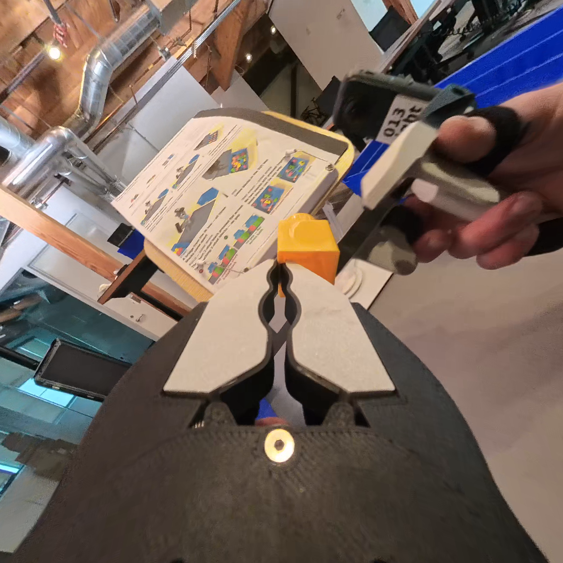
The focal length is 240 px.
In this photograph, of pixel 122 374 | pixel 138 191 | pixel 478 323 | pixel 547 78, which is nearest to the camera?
pixel 478 323

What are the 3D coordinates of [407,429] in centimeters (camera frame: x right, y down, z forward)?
(2.9, 3.5, 5.5)

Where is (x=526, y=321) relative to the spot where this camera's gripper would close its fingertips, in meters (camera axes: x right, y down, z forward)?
(0.217, 0.046, 0.066)

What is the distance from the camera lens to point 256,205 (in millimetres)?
368

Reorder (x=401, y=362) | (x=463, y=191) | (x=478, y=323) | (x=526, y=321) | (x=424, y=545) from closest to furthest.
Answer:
(x=424, y=545)
(x=401, y=362)
(x=463, y=191)
(x=526, y=321)
(x=478, y=323)

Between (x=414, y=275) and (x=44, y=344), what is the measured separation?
20.774 feet

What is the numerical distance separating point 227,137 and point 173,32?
4712 mm

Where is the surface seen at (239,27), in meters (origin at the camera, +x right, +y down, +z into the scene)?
(-0.831, -5.015, 4.662)

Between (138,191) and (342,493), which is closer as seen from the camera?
(342,493)

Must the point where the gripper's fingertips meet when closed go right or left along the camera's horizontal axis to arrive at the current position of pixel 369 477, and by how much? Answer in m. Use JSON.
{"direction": "right", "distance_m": 0.017}

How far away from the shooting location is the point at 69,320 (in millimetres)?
4400

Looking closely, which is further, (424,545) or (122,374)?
(122,374)

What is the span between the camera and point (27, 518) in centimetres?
363.4

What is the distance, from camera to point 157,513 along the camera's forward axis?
4.1 cm

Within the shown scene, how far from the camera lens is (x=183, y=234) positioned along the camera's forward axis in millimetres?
387

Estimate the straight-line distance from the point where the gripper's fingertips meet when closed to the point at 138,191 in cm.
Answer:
49.8

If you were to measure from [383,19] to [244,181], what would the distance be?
3.909 m

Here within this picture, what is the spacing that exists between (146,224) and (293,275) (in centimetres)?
40.8

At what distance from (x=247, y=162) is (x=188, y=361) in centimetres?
40.4

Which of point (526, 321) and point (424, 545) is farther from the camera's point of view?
point (526, 321)

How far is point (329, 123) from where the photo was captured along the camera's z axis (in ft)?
7.945

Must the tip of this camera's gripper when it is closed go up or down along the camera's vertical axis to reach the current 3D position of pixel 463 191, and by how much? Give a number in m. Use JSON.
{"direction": "up", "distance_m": 0.035}

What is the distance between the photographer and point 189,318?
0.086m

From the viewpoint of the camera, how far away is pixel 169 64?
12.337ft

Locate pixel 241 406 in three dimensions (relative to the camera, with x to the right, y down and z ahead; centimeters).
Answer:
(-1.2, 3.8, 7.1)

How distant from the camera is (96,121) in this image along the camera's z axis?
275.4 centimetres

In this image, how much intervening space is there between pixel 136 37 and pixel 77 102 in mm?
1327
